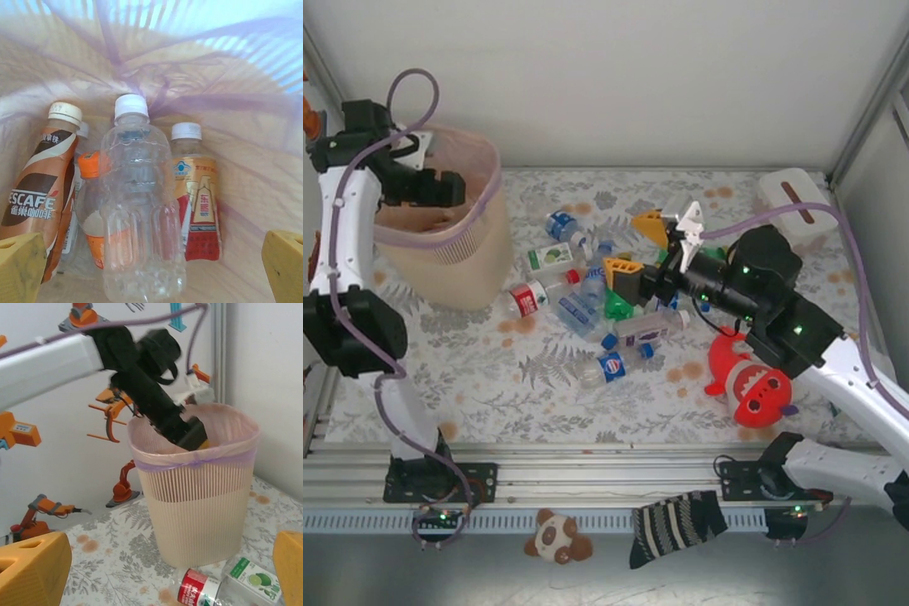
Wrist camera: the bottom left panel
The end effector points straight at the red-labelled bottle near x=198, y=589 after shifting 48 mm to the right and 340 mm down.
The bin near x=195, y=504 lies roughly 376 mm from the fingertips.
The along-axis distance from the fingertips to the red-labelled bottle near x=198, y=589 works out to 219 mm.
